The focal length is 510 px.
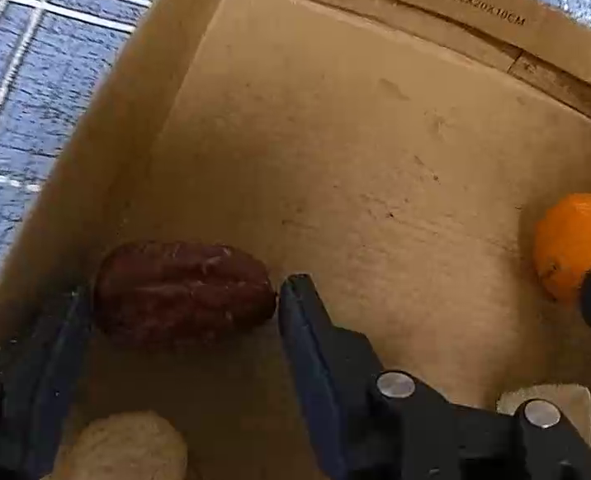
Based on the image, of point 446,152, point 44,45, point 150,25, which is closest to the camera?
point 150,25

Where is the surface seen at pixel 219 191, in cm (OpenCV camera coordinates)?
(-2.3, -1.5, 15.3)

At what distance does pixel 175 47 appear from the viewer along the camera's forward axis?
0.496 ft

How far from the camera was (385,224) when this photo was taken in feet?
0.53

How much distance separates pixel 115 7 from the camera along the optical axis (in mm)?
166

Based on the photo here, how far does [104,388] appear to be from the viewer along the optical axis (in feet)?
0.41

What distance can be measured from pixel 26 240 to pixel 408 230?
11.4 cm

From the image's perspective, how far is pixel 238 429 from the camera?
131 mm

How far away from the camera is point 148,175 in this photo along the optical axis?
5.89 inches

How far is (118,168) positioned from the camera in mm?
135

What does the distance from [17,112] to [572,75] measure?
8.67 inches

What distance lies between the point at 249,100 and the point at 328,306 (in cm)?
7.3

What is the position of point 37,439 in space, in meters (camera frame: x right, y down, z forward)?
(-0.038, 0.033, 0.069)

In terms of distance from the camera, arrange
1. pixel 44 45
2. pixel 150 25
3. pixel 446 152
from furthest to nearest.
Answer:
pixel 446 152, pixel 44 45, pixel 150 25

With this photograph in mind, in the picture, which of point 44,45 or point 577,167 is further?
point 577,167

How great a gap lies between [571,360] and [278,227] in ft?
0.39

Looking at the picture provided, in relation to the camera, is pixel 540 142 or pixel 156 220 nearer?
pixel 156 220

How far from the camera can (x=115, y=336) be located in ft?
0.37

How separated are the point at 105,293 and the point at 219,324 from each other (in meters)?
0.03

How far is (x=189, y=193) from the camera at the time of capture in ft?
0.50

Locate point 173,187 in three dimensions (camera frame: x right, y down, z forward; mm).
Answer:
(-37, -16, 151)

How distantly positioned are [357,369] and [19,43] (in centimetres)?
15.3

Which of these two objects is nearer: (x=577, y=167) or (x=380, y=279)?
(x=380, y=279)
